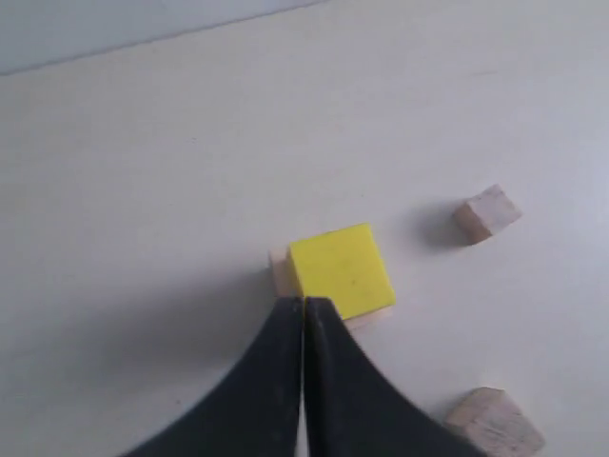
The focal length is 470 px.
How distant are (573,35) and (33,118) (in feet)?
2.003

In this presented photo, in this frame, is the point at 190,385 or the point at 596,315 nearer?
the point at 190,385

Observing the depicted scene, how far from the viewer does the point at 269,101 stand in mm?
508

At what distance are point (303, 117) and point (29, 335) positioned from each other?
334 mm

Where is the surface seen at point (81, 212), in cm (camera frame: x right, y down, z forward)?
(-21.6, 0.5, 46.0)

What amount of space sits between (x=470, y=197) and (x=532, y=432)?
8.71 inches

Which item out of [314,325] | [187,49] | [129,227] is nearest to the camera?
[314,325]

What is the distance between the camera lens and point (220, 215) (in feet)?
1.536

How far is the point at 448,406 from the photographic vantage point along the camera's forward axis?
42.8 centimetres

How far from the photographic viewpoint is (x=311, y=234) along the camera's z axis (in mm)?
468

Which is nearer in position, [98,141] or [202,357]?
[202,357]

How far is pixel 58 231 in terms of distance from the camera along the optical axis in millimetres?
454

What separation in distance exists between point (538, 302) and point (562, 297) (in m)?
0.026

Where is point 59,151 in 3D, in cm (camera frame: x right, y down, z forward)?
(-24.5, -5.6, 47.6)

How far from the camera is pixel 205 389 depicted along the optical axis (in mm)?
421

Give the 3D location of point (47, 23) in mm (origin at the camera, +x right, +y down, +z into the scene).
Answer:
(-243, -175, 450)

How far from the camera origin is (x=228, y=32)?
1.731ft

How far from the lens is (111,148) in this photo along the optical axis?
1.577 ft

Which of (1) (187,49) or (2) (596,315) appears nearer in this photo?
(2) (596,315)

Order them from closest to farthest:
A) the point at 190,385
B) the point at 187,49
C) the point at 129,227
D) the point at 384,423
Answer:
the point at 384,423
the point at 190,385
the point at 129,227
the point at 187,49

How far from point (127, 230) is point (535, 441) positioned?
1.316 ft

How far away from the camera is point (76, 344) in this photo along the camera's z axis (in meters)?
0.426

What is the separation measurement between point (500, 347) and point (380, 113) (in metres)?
0.264
